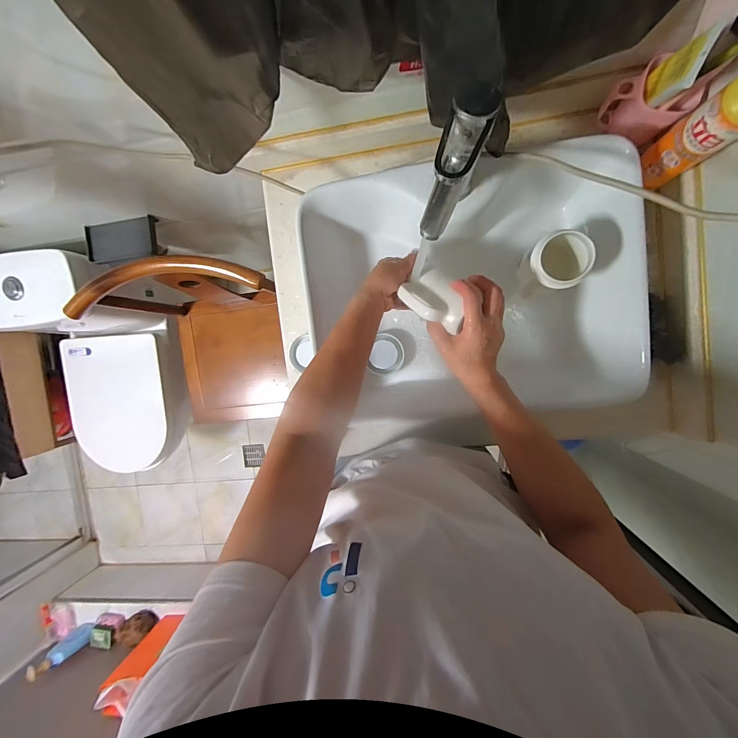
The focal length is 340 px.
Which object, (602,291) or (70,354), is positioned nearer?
(602,291)

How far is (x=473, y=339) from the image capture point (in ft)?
1.372

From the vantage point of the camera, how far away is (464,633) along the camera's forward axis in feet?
0.647

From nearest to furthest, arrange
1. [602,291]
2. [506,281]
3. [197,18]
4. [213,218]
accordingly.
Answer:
[197,18] → [602,291] → [506,281] → [213,218]

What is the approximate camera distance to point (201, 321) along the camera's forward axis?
1.022m

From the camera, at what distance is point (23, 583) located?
1268 mm

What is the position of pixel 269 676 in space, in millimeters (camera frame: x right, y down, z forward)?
(-56, 175, 193)

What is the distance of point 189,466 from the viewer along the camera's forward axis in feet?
4.865

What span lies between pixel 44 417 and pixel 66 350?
0.697 ft

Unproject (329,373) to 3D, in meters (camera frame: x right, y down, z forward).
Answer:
(-0.046, 0.006, 0.399)

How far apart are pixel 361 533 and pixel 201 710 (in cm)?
13.5

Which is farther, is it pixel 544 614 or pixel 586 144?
pixel 586 144

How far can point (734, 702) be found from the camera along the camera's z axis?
191 millimetres

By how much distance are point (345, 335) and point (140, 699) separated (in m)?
0.341

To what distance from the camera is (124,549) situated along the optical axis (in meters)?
1.519

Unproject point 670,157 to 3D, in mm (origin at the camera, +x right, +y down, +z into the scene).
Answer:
(416, -291, 468)

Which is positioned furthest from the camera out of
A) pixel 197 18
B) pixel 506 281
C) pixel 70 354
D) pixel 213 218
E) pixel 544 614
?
pixel 213 218

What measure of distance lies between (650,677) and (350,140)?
70.7 centimetres

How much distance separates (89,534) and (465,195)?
1.947 metres

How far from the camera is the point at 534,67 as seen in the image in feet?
1.369

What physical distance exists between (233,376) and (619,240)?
0.974 m

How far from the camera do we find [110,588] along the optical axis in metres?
1.380

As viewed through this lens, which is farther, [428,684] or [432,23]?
[432,23]
